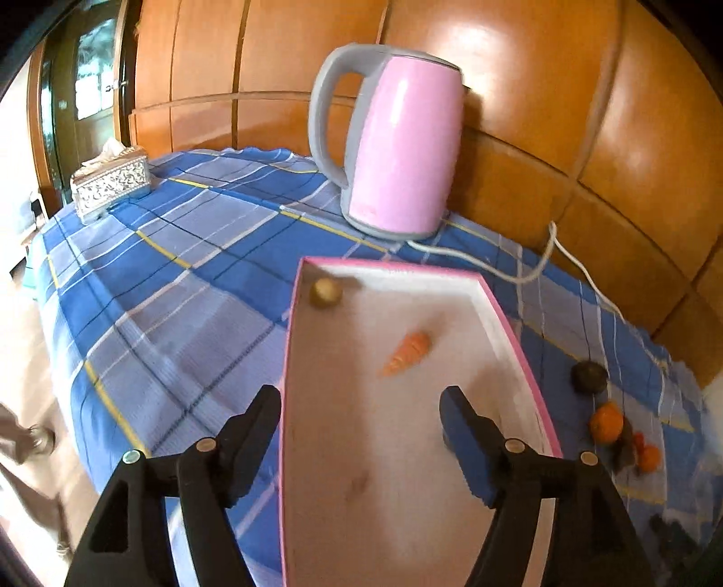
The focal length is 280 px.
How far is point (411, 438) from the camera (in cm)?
17.2
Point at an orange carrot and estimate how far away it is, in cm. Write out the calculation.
Pixel: (415, 345)
Opposite edges: (385, 376), (427, 333)
Span in pixels = √((427 − 385)² + (376 − 333)²) = 60 px
Physical span ≈ 4.8 cm
Distance from the camera = focal length × physical span ÷ span in pixels = 280 × 4.8 ÷ 60 = 22.4 cm
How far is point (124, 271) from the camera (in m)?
0.240
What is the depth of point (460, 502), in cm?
14.2
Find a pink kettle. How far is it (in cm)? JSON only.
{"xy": [405, 127], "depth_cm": 24.6}
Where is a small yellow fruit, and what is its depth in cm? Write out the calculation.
Pixel: (325, 294)
Opposite edges: (310, 293), (342, 293)
Span in pixels = 342 − 310 = 32 px
Physical span ≈ 2.7 cm
Distance from the camera = focal length × physical span ÷ span in pixels = 280 × 2.7 ÷ 32 = 23.6 cm
